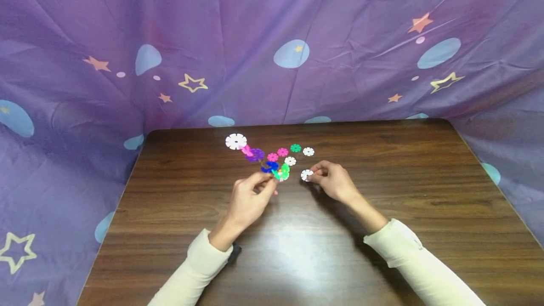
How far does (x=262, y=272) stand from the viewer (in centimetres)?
45.2

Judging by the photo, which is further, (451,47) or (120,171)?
(120,171)

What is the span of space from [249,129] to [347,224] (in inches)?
17.20

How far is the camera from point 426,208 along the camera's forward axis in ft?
1.68

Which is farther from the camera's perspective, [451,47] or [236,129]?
[236,129]

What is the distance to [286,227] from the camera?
1.671 feet

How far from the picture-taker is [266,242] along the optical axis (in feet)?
1.60

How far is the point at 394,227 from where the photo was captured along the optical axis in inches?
14.38

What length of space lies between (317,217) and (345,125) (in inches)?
14.15

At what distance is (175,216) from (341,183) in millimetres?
416

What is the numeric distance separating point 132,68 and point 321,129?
0.54 m

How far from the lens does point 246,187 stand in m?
0.37

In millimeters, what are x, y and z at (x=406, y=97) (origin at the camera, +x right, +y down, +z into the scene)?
(374, -168, 553)

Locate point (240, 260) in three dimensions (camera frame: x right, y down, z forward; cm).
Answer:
(-5.4, 26.5, 46.8)

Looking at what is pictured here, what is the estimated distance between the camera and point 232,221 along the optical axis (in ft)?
1.23

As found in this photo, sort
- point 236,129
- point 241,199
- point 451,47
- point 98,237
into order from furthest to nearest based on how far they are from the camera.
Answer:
point 236,129 → point 98,237 → point 451,47 → point 241,199

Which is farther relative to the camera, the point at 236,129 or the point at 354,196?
the point at 236,129

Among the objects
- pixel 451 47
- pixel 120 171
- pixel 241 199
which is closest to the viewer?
pixel 241 199

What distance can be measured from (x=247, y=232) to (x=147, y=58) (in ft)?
1.56

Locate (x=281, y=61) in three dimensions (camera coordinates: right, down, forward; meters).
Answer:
(0.035, -0.214, 0.434)

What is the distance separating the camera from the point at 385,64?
0.44 metres

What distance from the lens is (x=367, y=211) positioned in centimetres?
39.1

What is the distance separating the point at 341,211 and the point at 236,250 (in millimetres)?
276
